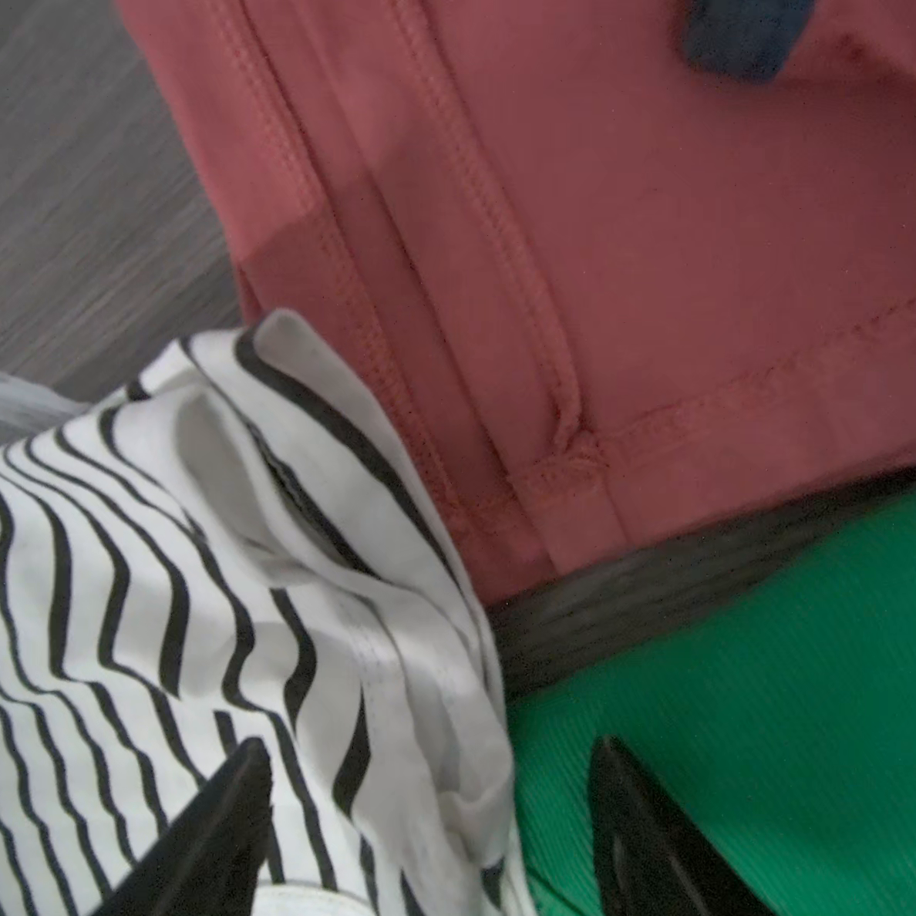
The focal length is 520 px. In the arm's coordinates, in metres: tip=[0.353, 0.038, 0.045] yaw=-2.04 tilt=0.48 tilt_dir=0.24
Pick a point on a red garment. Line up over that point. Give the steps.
Red garment: at (677, 297)
Going straight down, the gripper lands at: (492, 681)
Error right in the picture ≈ 0.036 m
Error up in the picture ≈ 0.080 m
Picture right, in the arm's axes = (cos(yaw), sin(yaw)) = (cos(-2.04), sin(-2.04)) = (-0.452, -0.892)
Picture up, in the arm's axes = (-sin(yaw), cos(yaw)) = (0.892, -0.452)
Move = error right * picture right + error up * picture up = 0.036 * (-0.452, -0.892) + 0.080 * (0.892, -0.452) = (0.055, -0.068) m
New position = tip + move = (0.353, 0.038) + (0.055, -0.068) = (0.408, -0.030) m
Distance to move = sqrt(0.055^2 + (-0.068)^2) = 0.087 m
Lined up already (within 0.02 m)? 0.087 >= 0.02, so no
